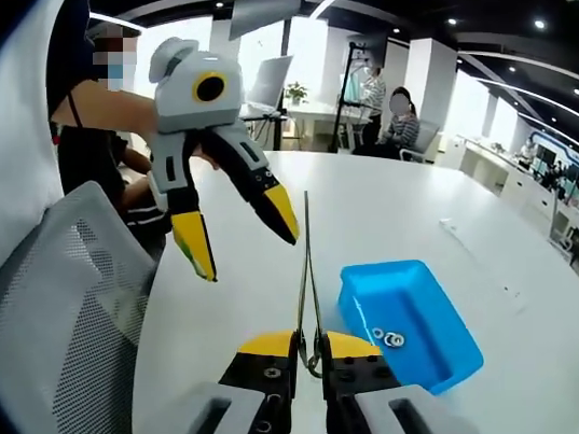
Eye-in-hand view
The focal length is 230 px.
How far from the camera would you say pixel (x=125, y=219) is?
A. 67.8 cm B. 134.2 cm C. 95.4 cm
A

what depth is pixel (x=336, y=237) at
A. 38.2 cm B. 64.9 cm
A

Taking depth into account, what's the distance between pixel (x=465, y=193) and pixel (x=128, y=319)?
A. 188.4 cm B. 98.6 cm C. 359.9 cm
B

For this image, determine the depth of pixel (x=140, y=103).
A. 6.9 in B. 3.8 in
A

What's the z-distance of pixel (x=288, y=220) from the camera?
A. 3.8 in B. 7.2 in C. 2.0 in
B

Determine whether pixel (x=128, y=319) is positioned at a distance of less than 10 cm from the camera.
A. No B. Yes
A

